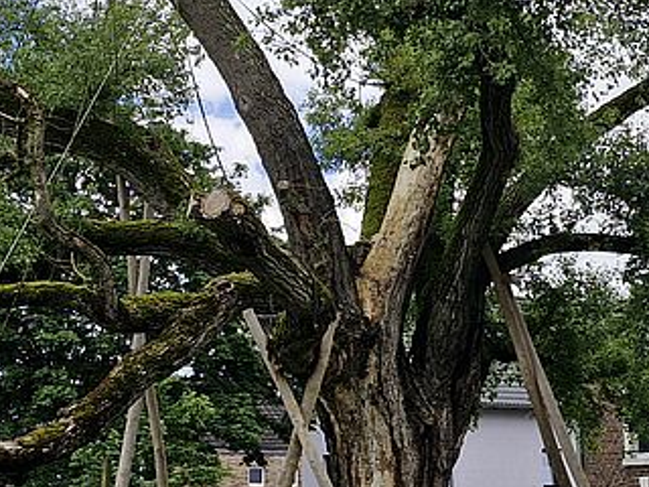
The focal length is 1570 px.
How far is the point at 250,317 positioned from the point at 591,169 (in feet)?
13.9

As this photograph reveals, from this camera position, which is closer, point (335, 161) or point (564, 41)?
point (564, 41)

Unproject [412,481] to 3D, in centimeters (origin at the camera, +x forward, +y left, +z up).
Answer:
(1532, -85, -230)

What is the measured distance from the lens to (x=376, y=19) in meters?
12.9

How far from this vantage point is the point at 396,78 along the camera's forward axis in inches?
620

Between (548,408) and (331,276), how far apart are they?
254 centimetres

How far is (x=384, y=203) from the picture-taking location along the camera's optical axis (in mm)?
17419

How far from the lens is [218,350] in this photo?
3311 centimetres

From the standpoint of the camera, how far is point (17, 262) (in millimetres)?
19746

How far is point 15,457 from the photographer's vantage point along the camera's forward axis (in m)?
12.0

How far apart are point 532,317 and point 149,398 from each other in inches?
199

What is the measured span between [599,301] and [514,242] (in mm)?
1592

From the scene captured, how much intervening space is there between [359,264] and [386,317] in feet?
2.26

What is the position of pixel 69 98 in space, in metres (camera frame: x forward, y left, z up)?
(15.64, 2.54, 1.45)

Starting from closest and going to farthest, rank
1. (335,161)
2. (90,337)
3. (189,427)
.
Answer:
(335,161)
(189,427)
(90,337)

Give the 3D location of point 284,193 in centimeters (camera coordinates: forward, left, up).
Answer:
(1490, 38, 47)

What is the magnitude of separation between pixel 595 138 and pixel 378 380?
3.17 m

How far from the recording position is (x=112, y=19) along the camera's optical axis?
15465 mm

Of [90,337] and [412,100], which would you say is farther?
[90,337]

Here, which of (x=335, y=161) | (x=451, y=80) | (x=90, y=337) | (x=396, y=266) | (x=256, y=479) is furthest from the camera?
(x=256, y=479)

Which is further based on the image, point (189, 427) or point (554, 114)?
point (189, 427)

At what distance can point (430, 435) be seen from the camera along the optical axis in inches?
621

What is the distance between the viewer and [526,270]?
60.9ft
